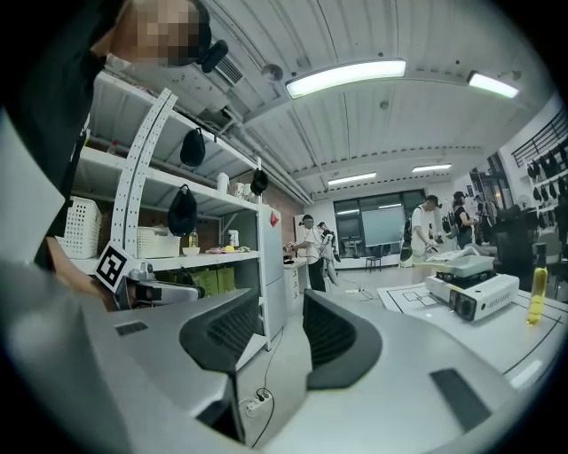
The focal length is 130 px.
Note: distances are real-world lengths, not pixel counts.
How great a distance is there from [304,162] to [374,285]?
3.238m

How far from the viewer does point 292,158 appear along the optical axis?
2798 millimetres

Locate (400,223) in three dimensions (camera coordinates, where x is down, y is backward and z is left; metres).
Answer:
(-0.001, -3.607, -3.860)

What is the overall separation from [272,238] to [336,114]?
2080mm

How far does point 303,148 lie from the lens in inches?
97.69

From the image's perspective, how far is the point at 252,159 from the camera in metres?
2.051

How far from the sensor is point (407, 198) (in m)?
3.558

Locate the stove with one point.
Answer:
[470, 293]

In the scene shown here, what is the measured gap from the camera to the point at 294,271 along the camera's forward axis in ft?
6.980

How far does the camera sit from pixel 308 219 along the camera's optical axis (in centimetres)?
218.5

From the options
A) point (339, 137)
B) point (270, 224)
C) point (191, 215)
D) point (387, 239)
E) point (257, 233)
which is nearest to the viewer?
point (191, 215)

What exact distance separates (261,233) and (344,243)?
402.7 cm

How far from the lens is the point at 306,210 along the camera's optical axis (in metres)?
4.998

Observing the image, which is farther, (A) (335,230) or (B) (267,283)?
(A) (335,230)

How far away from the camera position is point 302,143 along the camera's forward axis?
232.3 cm

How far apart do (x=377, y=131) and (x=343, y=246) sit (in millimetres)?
3618

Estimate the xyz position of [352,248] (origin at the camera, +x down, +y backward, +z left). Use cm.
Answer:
(85.9, -429.5, -237.8)

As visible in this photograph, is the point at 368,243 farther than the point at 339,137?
Yes
